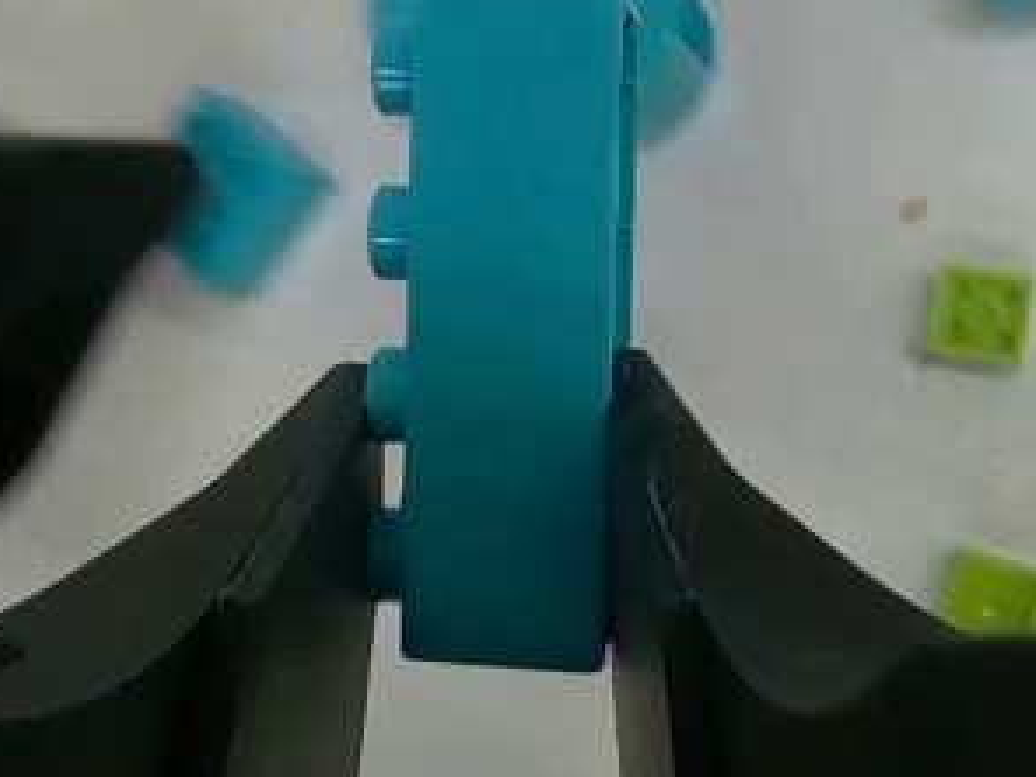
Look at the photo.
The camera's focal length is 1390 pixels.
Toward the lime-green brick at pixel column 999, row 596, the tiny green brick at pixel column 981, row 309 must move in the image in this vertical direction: down.
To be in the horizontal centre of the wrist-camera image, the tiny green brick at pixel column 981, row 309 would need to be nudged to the left.
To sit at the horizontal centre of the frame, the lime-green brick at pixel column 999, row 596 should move left.
